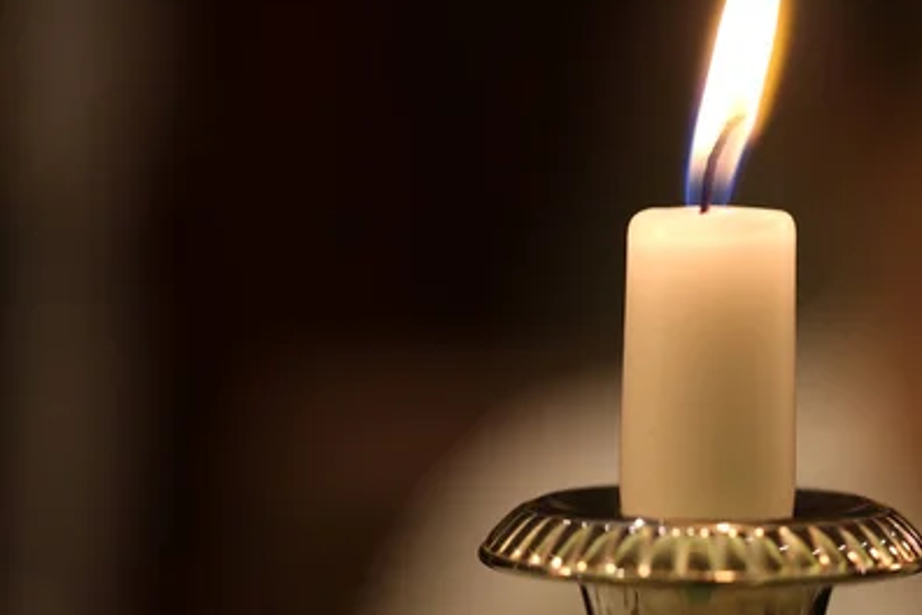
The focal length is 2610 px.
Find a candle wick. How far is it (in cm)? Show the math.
Pixel: (713, 164)
Edges: (699, 213), (739, 115)
Apparent span = sqrt((739 - 699)**2 + (213 - 115)**2) = 106 px
True span ~ 1.4 cm
Depth = focal length * true span / apparent span = 2610 * 1.4 / 106 = 34.5 cm
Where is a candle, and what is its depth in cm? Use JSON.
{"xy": [715, 297], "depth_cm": 32.9}
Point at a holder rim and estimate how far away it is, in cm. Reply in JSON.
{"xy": [704, 548], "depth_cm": 31.3}
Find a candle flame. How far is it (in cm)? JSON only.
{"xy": [739, 68], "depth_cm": 34.7}
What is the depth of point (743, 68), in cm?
34.7
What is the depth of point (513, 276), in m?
0.421
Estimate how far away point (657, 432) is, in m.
0.331
